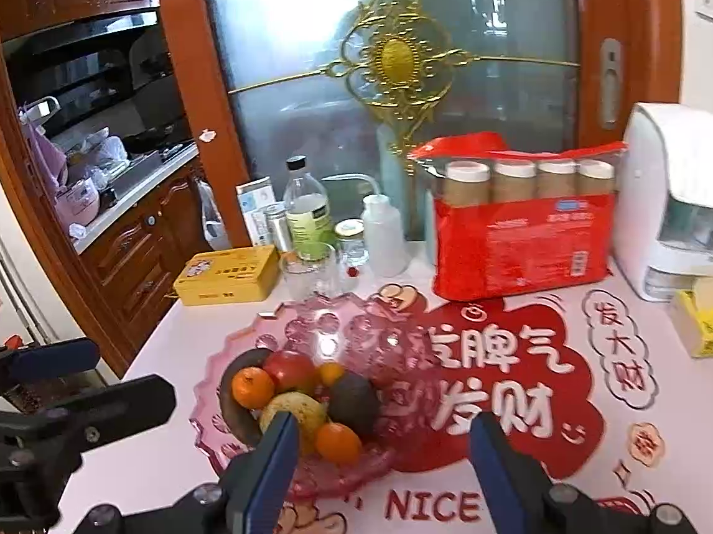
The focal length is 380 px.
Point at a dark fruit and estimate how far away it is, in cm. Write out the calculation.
Location: (353, 403)
Edges: (329, 387), (378, 417)
Size in pixels = sqrt((378 - 329)^2 + (417 - 387)^2) = 57 px
Real size: about 6.0 cm
Depth = focal length * real size / size in pixels = 380 * 6.0 / 57 = 40.0 cm
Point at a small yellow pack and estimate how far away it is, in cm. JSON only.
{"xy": [235, 275], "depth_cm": 59.6}
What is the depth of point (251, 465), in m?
0.086
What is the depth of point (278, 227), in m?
0.628
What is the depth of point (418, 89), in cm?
52.5
